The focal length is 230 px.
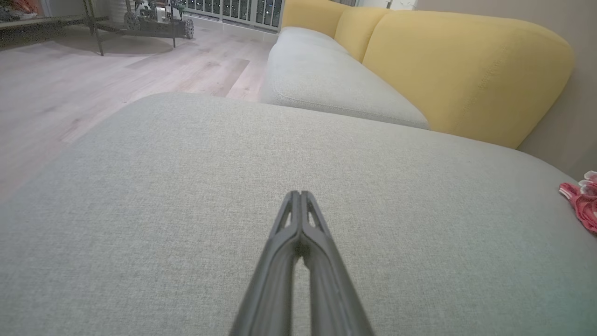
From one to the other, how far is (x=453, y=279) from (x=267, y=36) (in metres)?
3.98

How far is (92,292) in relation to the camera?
158mm

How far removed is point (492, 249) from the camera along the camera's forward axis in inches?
10.37

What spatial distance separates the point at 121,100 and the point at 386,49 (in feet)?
4.78

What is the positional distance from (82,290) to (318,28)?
119.82 inches

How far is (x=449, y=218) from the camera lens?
0.28m

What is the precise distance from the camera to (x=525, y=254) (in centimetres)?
27.0

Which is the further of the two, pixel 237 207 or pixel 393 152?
pixel 393 152

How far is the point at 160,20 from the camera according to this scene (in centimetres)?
236.9

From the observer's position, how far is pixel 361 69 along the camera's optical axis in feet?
3.61

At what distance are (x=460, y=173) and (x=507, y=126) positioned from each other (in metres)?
0.56

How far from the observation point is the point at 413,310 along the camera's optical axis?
200mm

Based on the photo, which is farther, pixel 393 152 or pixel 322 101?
pixel 322 101

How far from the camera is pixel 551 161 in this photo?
0.69 m

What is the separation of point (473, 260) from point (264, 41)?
12.947ft

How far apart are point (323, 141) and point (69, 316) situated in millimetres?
337

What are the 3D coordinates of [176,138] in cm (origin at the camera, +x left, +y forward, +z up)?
(16.9, 31.2, 5.5)

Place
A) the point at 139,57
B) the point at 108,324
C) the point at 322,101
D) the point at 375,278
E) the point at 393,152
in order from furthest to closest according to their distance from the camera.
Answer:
1. the point at 139,57
2. the point at 322,101
3. the point at 393,152
4. the point at 375,278
5. the point at 108,324

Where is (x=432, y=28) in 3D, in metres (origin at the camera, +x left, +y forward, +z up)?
(-0.551, 0.915, 0.620)

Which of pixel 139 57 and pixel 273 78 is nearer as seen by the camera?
pixel 273 78

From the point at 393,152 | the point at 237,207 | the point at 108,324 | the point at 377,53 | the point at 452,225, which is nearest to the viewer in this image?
the point at 108,324

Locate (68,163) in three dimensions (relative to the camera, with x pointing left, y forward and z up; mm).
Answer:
(267, 252, 17)

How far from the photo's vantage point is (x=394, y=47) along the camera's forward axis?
1179 millimetres
